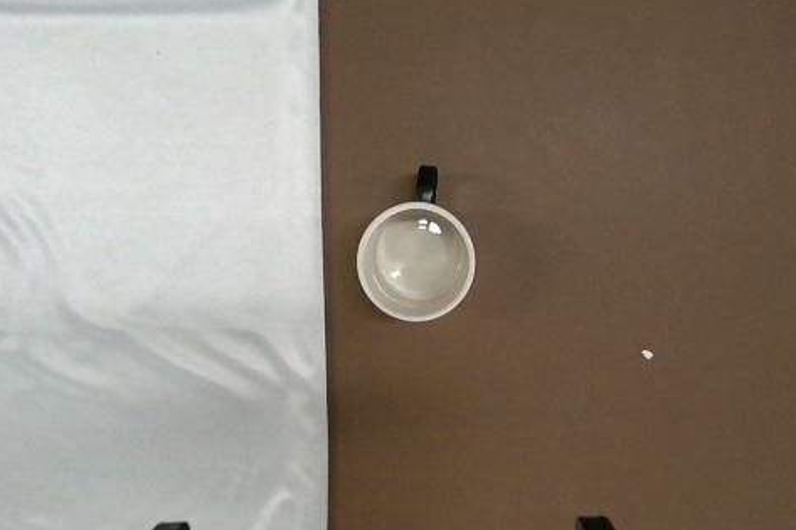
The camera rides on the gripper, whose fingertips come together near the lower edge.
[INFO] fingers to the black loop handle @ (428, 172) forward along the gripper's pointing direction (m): 0.41
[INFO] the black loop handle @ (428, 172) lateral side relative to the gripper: right
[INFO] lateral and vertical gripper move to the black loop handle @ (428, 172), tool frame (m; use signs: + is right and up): 0.01, 0.12
